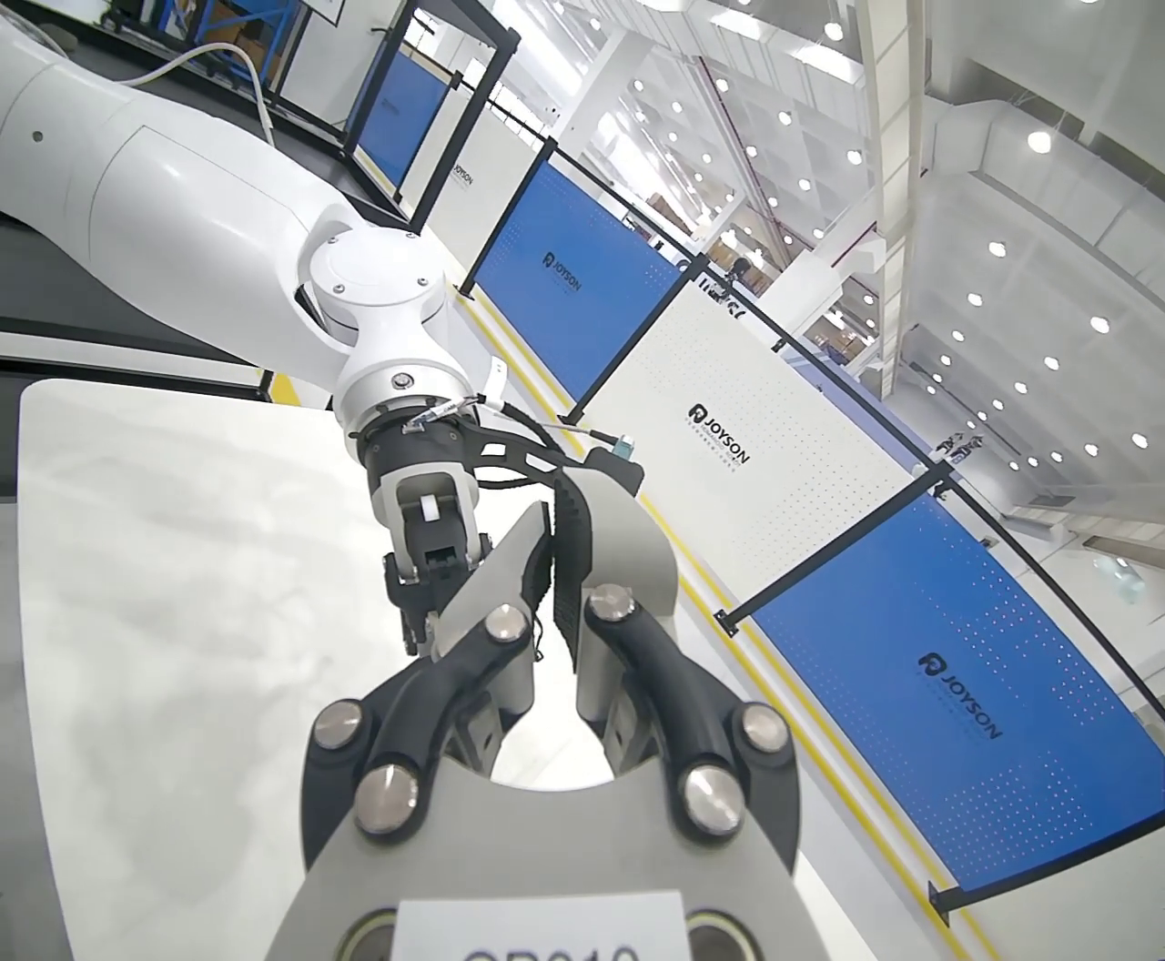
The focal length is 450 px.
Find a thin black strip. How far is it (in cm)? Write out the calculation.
Location: (697, 265)
Edge pixels: (567, 423), (704, 255)
Span in pixels = sqrt((704 - 567)^2 + (423 - 255)^2) = 217 px
Real span ≈ 77.7 cm
Distance from the camera = focal length * real span / span in pixels = 450 * 77.7 / 217 = 161.1 cm
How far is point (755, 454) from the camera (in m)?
1.451
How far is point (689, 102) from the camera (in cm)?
393.9
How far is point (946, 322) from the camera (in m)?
4.111
